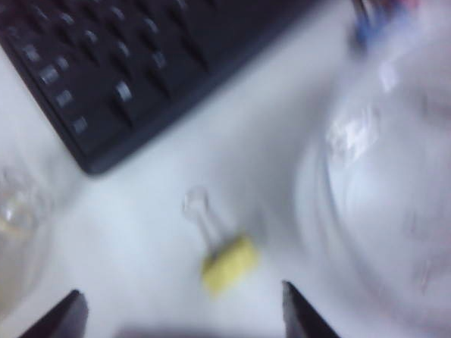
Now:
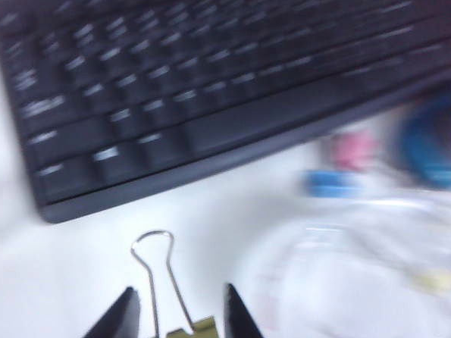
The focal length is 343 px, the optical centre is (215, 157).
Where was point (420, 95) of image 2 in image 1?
out of view
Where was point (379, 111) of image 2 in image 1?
out of view
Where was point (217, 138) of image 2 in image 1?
[224, 35]
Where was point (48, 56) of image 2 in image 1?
[41, 27]
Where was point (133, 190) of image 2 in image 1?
[158, 121]
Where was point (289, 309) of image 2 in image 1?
[363, 186]
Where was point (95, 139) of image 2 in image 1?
[106, 84]
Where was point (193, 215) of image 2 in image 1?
[230, 127]
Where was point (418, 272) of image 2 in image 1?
out of view
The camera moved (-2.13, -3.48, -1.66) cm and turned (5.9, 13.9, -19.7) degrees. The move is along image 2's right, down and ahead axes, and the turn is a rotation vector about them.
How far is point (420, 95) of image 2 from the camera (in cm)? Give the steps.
Same point in image 1: out of view, so can't triangulate
Depth by eye ≈ 23.3 cm
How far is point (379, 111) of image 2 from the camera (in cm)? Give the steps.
Same point in image 1: out of view, so can't triangulate
Depth by eye ≈ 22.5 cm
